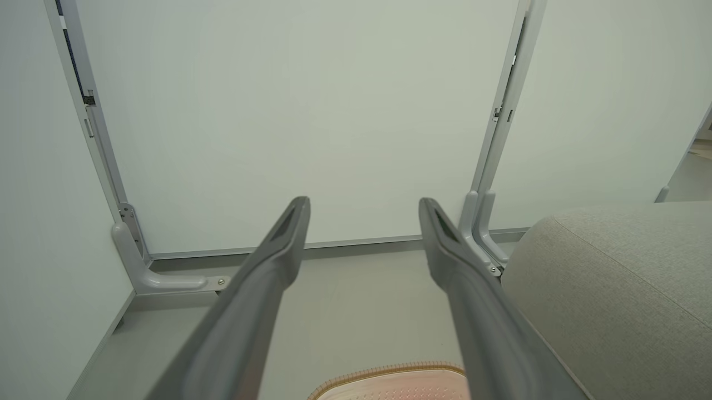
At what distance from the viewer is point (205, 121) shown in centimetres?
60.9

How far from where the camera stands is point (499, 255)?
84.0 cm

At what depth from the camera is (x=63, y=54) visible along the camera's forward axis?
0.411 meters

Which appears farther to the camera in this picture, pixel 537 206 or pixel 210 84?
pixel 537 206

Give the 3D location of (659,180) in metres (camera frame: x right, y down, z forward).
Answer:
(1.251, -0.044, 1.056)

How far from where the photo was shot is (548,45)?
0.710 m

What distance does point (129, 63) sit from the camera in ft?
1.730

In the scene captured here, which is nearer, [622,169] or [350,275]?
[350,275]

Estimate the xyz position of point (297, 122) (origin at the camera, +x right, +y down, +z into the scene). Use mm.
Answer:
(-142, -166, 657)

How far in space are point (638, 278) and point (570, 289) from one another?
102mm

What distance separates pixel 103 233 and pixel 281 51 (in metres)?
0.515

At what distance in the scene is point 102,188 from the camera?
510 millimetres

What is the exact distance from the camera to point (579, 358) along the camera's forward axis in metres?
0.452

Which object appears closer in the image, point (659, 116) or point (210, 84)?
point (210, 84)

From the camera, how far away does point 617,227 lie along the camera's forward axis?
48.8 cm

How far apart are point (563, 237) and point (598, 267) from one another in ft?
0.268

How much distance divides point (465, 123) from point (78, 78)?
2.927 feet

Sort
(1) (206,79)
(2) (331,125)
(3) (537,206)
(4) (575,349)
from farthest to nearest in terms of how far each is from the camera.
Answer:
(3) (537,206) → (2) (331,125) → (1) (206,79) → (4) (575,349)

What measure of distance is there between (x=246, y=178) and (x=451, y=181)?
1.938 feet

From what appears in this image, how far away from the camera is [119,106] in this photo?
0.556 metres

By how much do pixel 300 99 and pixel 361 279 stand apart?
0.529m

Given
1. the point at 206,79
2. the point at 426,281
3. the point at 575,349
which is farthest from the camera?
the point at 426,281

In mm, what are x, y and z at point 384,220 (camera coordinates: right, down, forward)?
(87, 93, 844)
